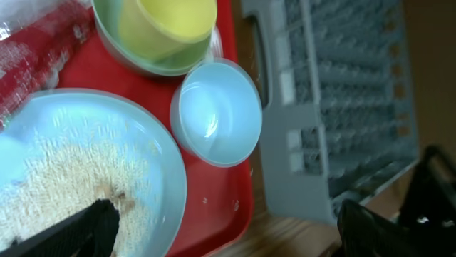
**Question:** Left or right of the gripper: the red tray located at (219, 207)? Tell me briefly.
**Answer:** Left, no doubt.

**Question:** For alignment with the light blue plate located at (83, 116), is a left correction of the hand required?
**Answer:** Yes.

**Question:** How far is it, along the gripper's heading, from the fingertips to the light blue plate located at (83, 116)? Tell me briefly.
**Answer:** Something like 12.0 cm.

